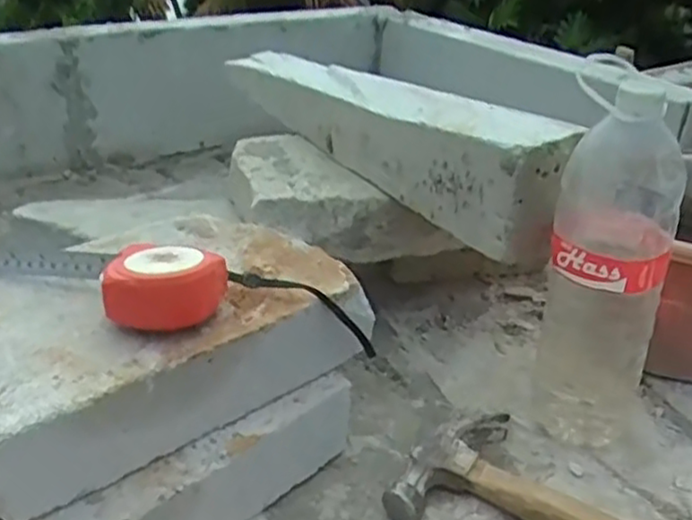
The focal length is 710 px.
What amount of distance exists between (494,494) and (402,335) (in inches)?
9.77

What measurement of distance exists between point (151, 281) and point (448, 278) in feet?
1.587

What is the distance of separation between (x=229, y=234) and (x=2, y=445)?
0.953 feet

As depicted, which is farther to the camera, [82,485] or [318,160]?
[318,160]

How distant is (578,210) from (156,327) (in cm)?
33.7

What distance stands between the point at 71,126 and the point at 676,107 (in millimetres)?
884

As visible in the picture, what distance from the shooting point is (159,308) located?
1.579ft

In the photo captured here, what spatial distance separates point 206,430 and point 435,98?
1.402 feet

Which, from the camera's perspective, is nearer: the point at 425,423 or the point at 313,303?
the point at 313,303

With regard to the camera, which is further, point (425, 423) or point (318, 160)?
point (318, 160)

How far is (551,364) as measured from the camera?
623mm

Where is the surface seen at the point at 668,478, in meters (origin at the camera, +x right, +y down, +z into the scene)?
(0.269, 0.182, 0.596)

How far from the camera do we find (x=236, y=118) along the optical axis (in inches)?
47.87

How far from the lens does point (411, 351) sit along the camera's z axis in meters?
0.750

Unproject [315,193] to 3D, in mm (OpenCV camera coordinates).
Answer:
(-32, -69, 740)

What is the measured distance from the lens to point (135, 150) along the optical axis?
3.904 feet

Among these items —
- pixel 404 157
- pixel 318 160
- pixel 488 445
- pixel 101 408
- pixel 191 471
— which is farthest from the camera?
pixel 318 160

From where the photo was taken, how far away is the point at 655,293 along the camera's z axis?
54.7cm

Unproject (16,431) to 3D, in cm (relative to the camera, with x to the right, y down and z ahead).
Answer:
(-18.8, 9.8, 40.7)

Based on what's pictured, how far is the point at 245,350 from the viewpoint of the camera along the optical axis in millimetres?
516

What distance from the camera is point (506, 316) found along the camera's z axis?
807mm

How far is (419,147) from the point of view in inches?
26.14

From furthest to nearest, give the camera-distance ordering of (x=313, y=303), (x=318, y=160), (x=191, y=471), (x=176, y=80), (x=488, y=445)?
(x=176, y=80) → (x=318, y=160) → (x=488, y=445) → (x=313, y=303) → (x=191, y=471)
